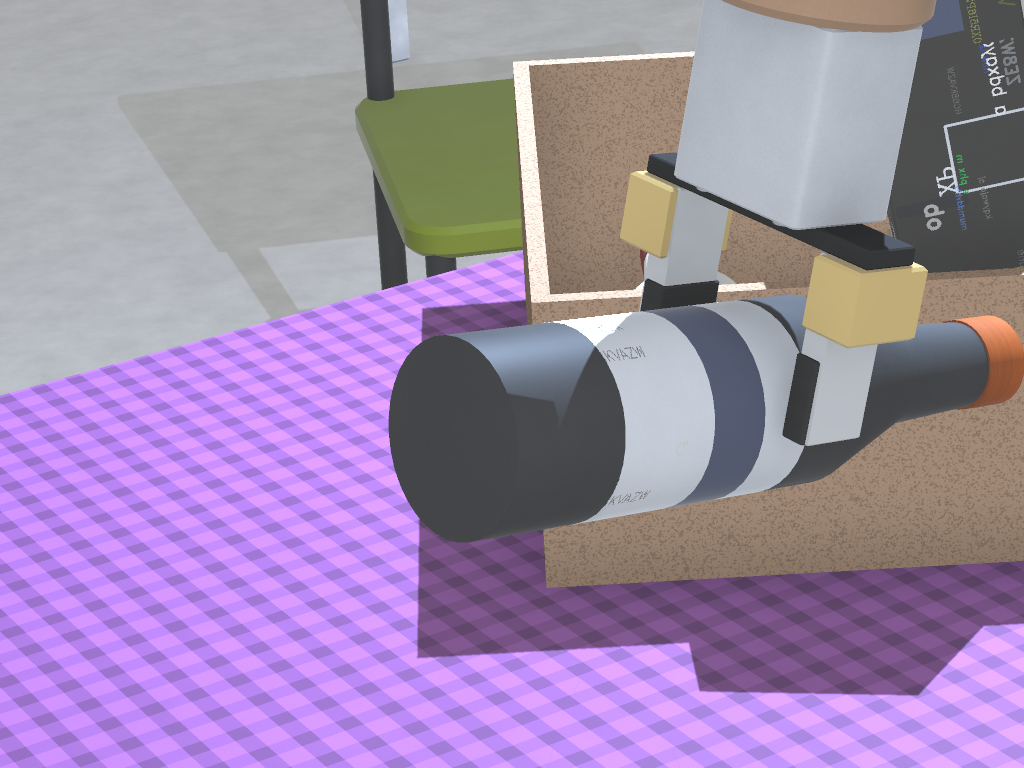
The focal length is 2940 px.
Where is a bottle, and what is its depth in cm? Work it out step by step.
Pixel: (649, 411)
Opposite edges: (695, 305), (719, 498)
Size in pixels = sqrt((719 - 695)^2 + (498 - 305)^2) = 194 px
Real size ≈ 5.9 cm
Depth = focal length * real size / size in pixels = 2940 * 5.9 / 194 = 89.4 cm
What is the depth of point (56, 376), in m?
3.54
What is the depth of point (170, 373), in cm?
136.1
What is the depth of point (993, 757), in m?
1.01
